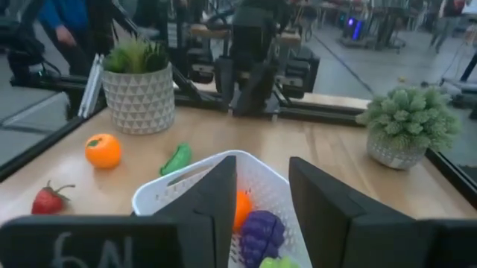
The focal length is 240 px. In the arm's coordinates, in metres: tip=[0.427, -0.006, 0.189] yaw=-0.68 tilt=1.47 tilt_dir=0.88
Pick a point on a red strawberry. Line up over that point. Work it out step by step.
Red strawberry: pixel (48, 202)
Where the gripper would land: below the picture
Gap right in the picture: about -0.234 m
Gap up in the picture: about 0.139 m
Picture right, in the arm's axes = (cos(yaw), sin(yaw)) = (cos(-0.68), sin(-0.68)) = (0.778, -0.629)
Picture up, in the arm's axes = (-sin(yaw), cos(yaw)) = (0.629, 0.778)
Move = gap right * picture right + gap up * picture up = -0.234 * (0.778, -0.629) + 0.139 * (0.629, 0.778) = (-0.095, 0.255) m
New position = tip + move = (0.427, -0.006) + (-0.095, 0.255) = (0.332, 0.249) m
Length of the move = sqrt((-0.095)^2 + 0.255^2) = 0.272 m
Lined up to begin with (within 0.02 m)? 0.272 >= 0.02, so no
